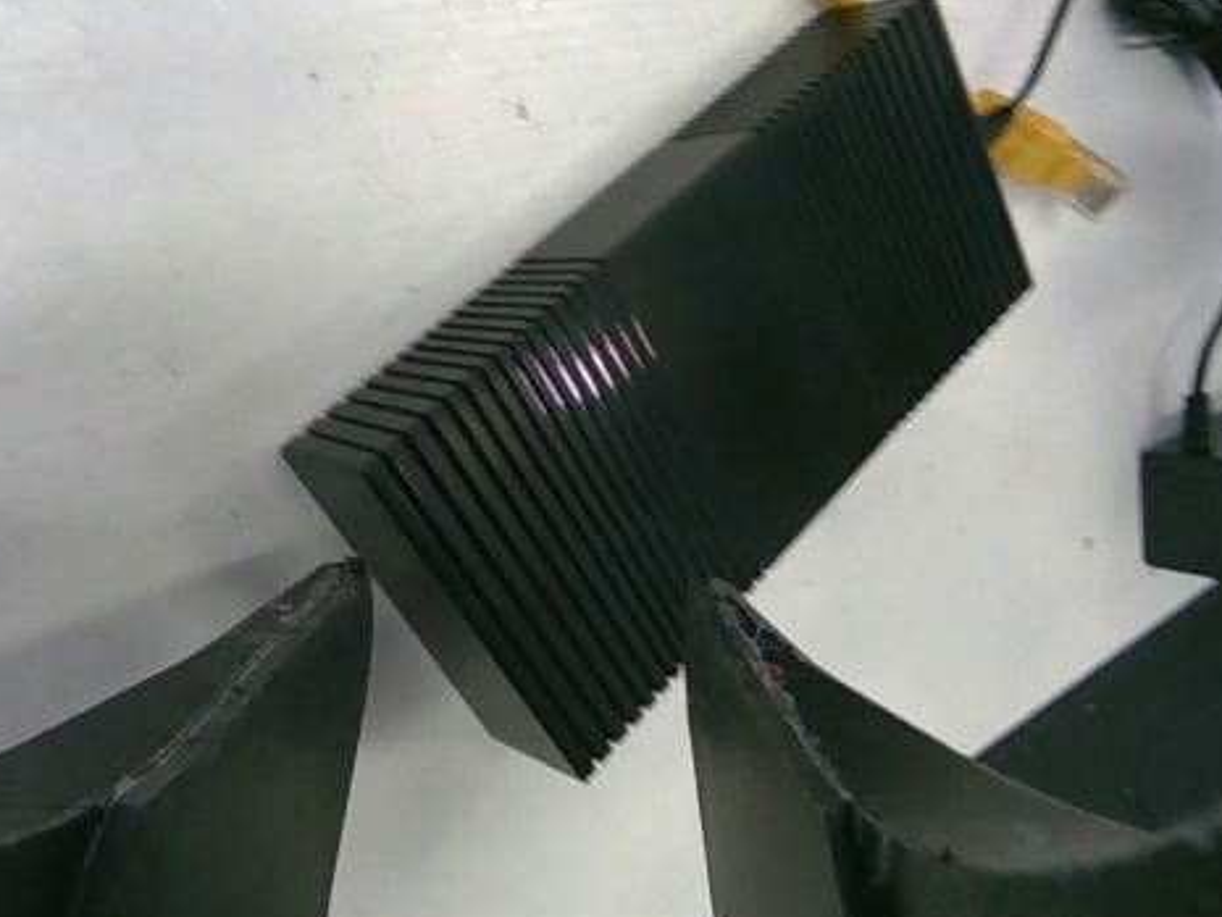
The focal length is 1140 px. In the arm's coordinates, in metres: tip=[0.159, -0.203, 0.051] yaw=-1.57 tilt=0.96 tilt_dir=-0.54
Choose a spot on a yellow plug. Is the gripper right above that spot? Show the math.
Yellow plug: at (1036, 151)
Going straight down, the gripper lands at: (456, 573)
Offset right in the image ≈ 0.154 m
Offset up in the image ≈ 0.077 m
Image right, in the arm's axes = (cos(yaw), sin(yaw)) = (cos(-1.57), sin(-1.57)) = (0.001, -1.000)
Image up, in the arm's axes = (-sin(yaw), cos(yaw)) = (1.000, 0.001)
Move = offset right × image right + offset up × image up = 0.154 × (0.001, -1.000) + 0.077 × (1.000, 0.001) = (0.077, -0.154) m
Goal = tip + move = (0.159, -0.203) + (0.077, -0.154) = (0.236, -0.357) m
Distance to move = √(0.077² + (-0.154)²) = 0.172 m
Lined up (within 0.02 m)? 0.172 ≥ 0.02, so no
